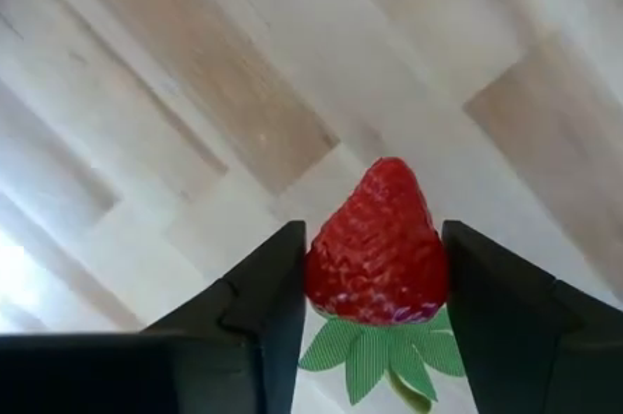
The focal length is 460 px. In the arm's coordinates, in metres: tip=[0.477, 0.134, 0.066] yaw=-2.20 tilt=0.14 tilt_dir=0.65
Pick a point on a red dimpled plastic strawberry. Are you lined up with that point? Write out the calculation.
Red dimpled plastic strawberry: pixel (377, 251)
Going straight down, the gripper lands at: (383, 246)
Gap right in the picture ≈ -0.001 m
Gap up in the picture ≈ 0.009 m
Picture right, in the arm's axes = (cos(yaw), sin(yaw)) = (cos(-2.20), sin(-2.20)) = (-0.589, -0.808)
Picture up, in the arm's axes = (-sin(yaw), cos(yaw)) = (0.808, -0.589)
Move = gap right × picture right + gap up × picture up = -0.001 × (-0.589, -0.808) + 0.009 × (0.808, -0.589) = (0.008, -0.004) m
Target = tip + move = (0.477, 0.134) + (0.008, -0.004) = (0.485, 0.130) m
Distance to move = √(0.008² + (-0.004)²) = 0.009 m
Lined up (within 0.02 m)? 0.009 < 0.02, so yes
